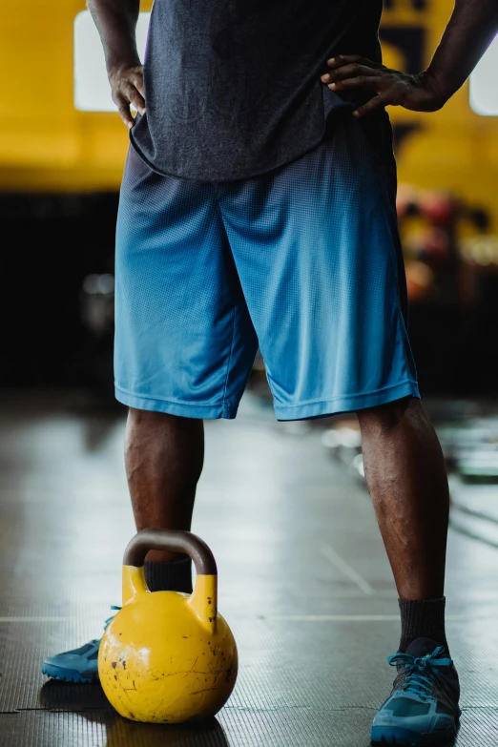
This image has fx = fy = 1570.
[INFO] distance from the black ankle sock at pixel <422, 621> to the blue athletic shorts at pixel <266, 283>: 0.57 meters
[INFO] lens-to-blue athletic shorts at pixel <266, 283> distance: 2.46 meters
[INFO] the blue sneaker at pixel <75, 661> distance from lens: 2.53 meters
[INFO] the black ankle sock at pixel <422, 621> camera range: 2.39 meters
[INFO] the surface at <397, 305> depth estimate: 2.40 meters
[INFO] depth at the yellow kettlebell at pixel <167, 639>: 2.28 meters
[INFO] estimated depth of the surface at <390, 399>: 2.38 meters
